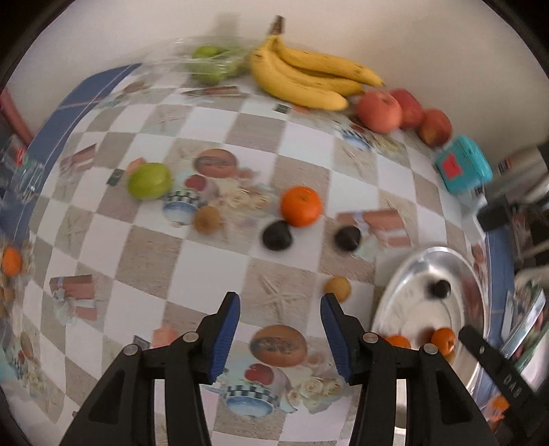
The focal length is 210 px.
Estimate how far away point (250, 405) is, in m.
0.15
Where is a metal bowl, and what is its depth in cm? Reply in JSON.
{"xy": [408, 312], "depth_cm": 20.2}
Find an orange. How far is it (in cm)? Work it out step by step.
Location: (300, 202)
Opposite edges: (280, 211), (321, 200)
Span in the image = sqrt((321 - 280)^2 + (211 - 200)^2) = 42 px
True span: about 3.9 cm
Depth = focal length * true span / span in the image = 210 * 3.9 / 42 = 19.5 cm
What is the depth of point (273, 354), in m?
0.17
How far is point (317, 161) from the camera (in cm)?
23.9
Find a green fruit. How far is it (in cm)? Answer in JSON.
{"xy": [149, 182], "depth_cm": 17.2}
